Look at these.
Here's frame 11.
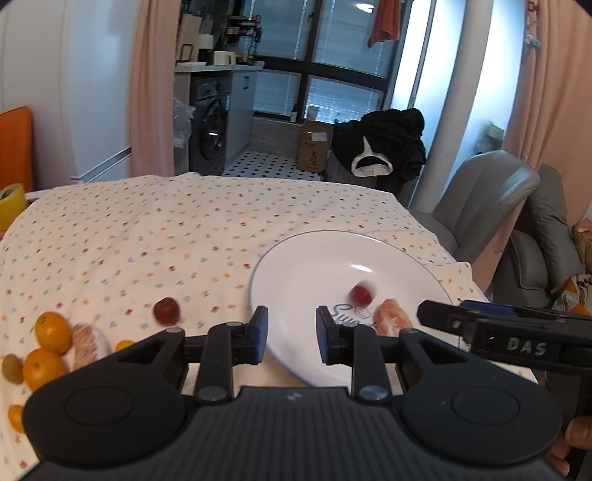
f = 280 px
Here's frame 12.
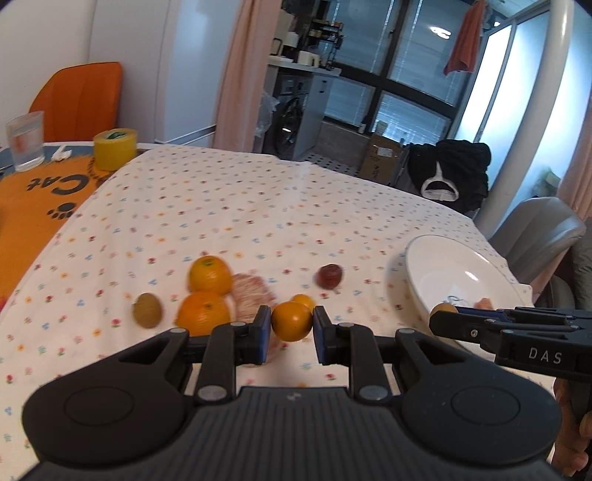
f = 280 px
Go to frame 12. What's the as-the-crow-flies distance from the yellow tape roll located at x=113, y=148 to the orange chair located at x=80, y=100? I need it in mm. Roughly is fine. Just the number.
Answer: 723
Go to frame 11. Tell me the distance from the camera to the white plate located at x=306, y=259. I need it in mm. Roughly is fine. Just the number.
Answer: 298
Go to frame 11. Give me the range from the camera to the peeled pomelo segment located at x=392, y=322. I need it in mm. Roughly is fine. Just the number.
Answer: 242
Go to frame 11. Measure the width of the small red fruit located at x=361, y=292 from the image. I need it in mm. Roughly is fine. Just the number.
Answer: 25
